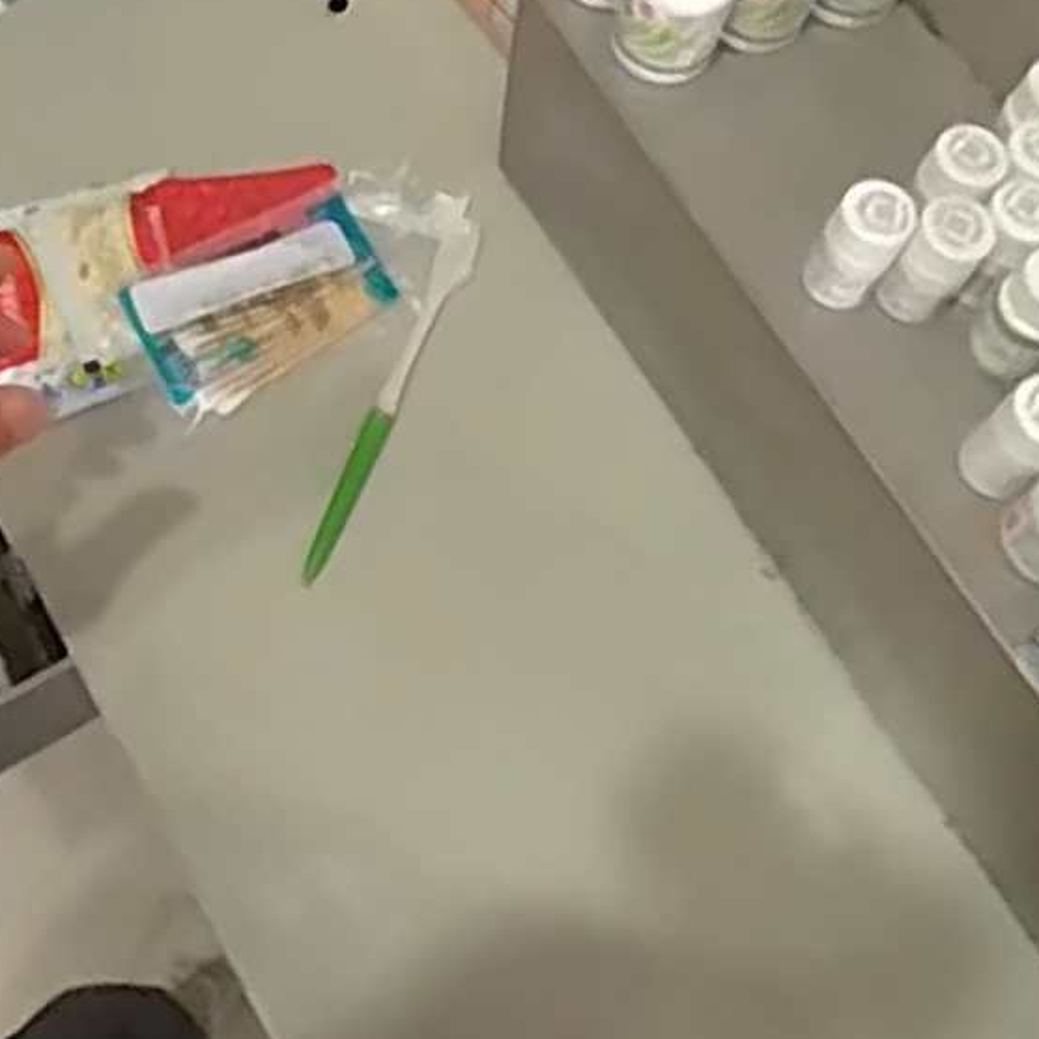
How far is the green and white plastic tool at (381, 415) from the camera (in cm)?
60.5
